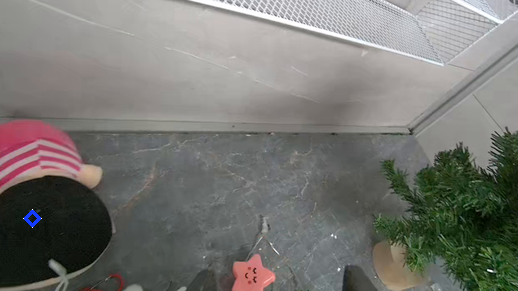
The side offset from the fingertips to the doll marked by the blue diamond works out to 22.1 cm to the left.
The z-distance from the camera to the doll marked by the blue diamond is 24.9 cm.
